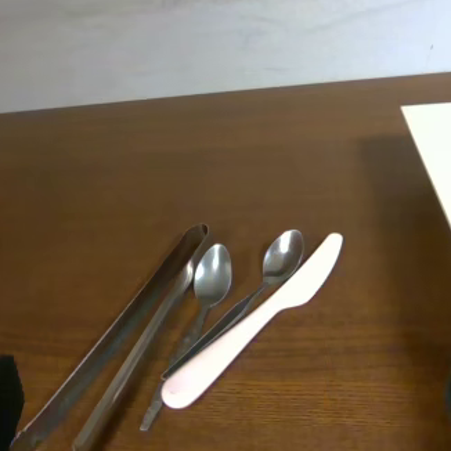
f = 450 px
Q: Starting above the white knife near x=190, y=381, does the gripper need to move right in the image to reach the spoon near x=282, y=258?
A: yes
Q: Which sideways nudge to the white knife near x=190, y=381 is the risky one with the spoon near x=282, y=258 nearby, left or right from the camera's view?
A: right
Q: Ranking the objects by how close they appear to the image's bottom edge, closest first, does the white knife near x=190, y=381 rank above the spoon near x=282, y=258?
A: yes
